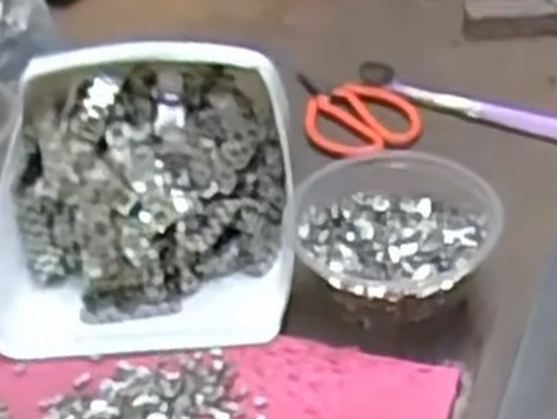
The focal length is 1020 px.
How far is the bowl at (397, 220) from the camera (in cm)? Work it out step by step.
Endpoints: (294, 229), (502, 229)
Physical size ≈ 10.5 cm
Size in the image = 502 − 294 = 208 px
Distance = focal length × physical size / size in the image = 1020 × 10.5 / 208 = 51.5 cm
